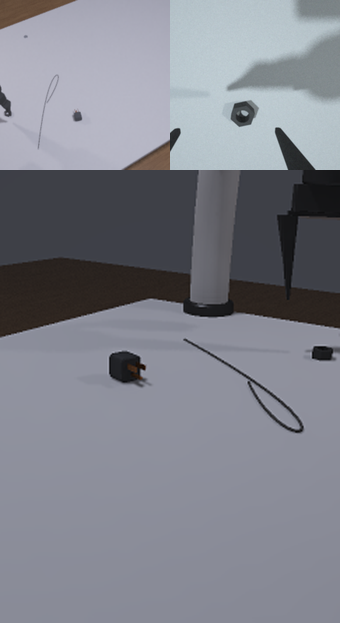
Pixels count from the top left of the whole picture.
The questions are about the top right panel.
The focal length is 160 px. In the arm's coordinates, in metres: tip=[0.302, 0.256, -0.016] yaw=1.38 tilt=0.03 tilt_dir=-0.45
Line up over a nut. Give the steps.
Nut: at (244, 119)
Where the gripper would land: (232, 94)
Offset right in the picture ~ 0.014 m
Offset up in the picture ~ -0.031 m
Picture right, in the arm's axes = (cos(yaw), sin(yaw)) = (cos(1.38), sin(1.38)) = (0.190, 0.982)
Picture up, in the arm's axes = (-sin(yaw), cos(yaw)) = (-0.982, 0.190)
Move = offset right * picture right + offset up * picture up = 0.014 * (0.190, 0.982) + (-0.031) * (-0.982, 0.190) = (0.033, 0.008) m
Goal = tip + move = (0.302, 0.256) + (0.033, 0.008) = (0.335, 0.264) m
Length of the move = sqrt(0.033**2 + 0.008**2) = 0.034 m
Already lined up (within 0.02 m)? 0.034 >= 0.02, so no
